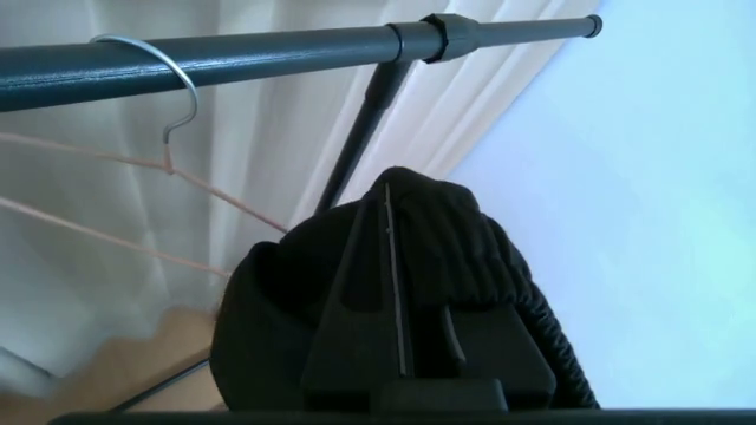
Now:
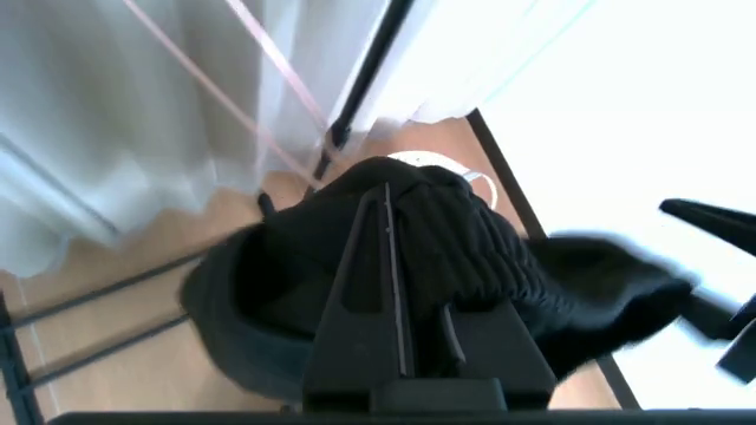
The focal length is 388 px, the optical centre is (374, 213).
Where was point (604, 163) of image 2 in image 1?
[551, 240]
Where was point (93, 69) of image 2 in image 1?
[36, 215]
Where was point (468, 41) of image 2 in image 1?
[411, 145]
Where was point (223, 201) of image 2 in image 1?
[177, 321]
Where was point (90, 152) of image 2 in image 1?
[24, 296]
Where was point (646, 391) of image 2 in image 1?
out of view
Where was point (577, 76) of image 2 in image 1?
[512, 164]
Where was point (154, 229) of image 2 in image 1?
[96, 364]
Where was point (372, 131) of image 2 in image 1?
hidden
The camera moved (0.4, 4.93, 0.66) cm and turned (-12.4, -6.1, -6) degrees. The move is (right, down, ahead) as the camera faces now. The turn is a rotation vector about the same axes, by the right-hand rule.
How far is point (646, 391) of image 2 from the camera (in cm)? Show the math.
Match in image 1: out of view, so can't triangulate
Depth by eye ≈ 142.5 cm
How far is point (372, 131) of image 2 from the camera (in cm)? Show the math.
Match in image 1: hidden, so can't triangulate
Depth by eye ≈ 145.9 cm
